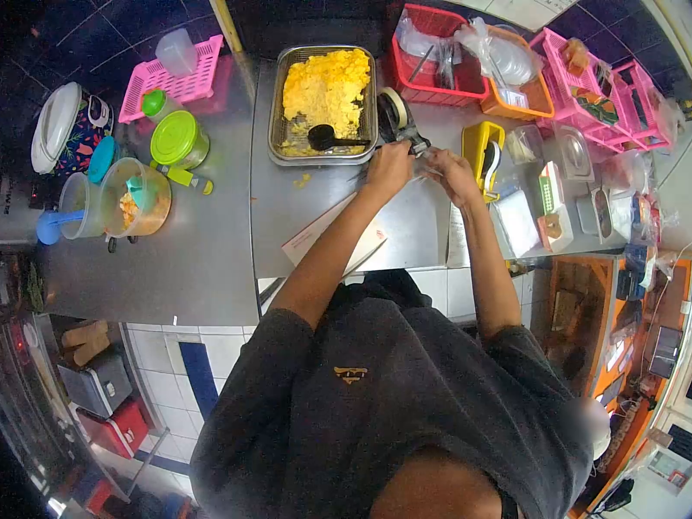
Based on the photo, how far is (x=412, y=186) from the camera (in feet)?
1.92

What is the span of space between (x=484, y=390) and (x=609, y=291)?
42.11 inches

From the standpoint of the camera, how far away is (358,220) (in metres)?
0.42

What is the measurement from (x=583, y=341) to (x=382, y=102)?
1.72 m

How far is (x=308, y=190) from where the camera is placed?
607mm

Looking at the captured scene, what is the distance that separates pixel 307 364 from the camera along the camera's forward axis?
10.88 inches

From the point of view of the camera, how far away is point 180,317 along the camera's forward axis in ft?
1.80

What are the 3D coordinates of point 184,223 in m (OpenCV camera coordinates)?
(-0.372, -0.080, 0.526)

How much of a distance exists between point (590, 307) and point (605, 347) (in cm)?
41.7

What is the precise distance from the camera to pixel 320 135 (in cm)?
49.5

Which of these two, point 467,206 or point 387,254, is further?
point 387,254

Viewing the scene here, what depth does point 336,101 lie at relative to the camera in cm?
49.8

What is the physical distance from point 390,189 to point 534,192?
45.8 cm

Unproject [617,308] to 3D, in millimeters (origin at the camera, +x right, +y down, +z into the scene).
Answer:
(1167, 221, 680)

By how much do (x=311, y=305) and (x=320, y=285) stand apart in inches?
1.25

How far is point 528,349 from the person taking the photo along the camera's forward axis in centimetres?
30.1

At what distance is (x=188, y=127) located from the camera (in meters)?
0.41

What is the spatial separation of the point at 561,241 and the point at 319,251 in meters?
0.69

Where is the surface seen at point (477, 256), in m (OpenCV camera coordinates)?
(0.226, -0.005, 0.420)
